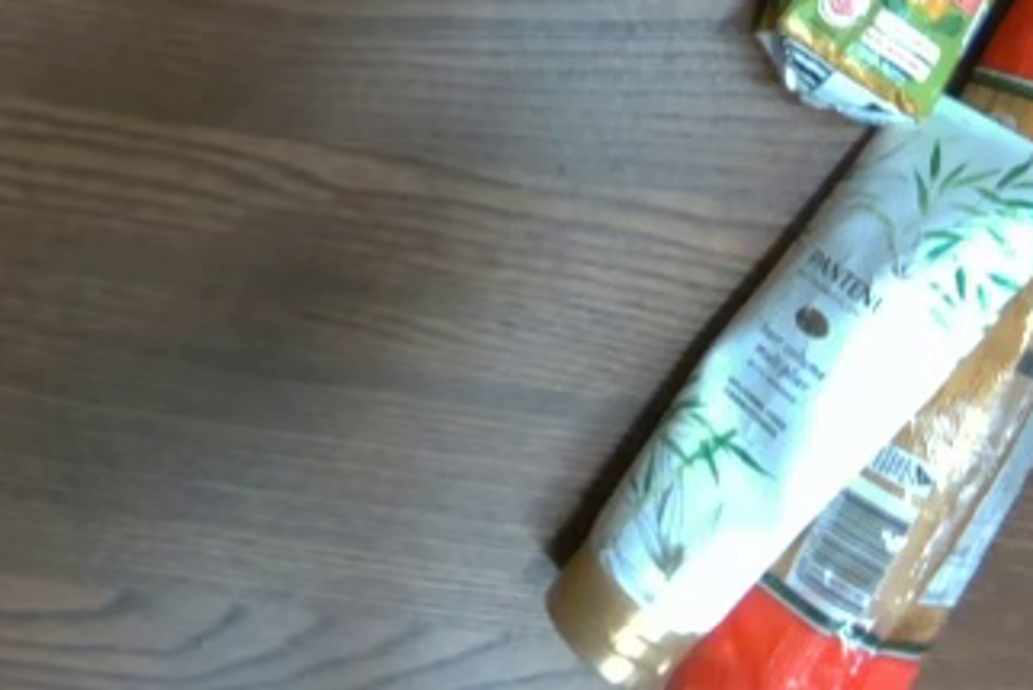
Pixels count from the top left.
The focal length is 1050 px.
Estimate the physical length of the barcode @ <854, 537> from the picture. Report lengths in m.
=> 0.039 m
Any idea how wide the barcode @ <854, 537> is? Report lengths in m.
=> 0.026 m
